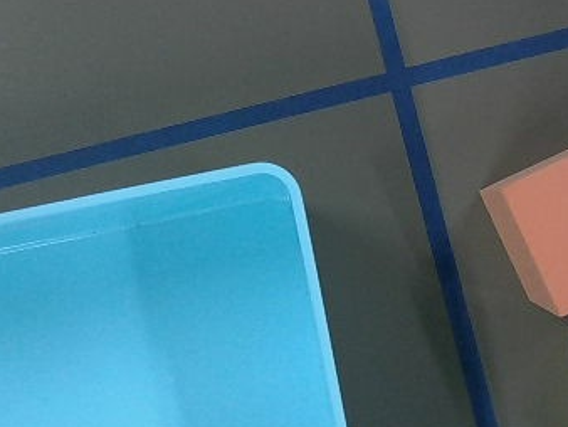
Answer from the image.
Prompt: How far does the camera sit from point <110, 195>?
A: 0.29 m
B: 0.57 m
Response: A

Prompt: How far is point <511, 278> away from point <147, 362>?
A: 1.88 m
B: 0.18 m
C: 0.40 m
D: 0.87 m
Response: B

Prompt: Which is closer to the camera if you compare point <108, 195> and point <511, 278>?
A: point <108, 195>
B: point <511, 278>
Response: A

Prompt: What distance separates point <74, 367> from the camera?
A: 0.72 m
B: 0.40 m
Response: B

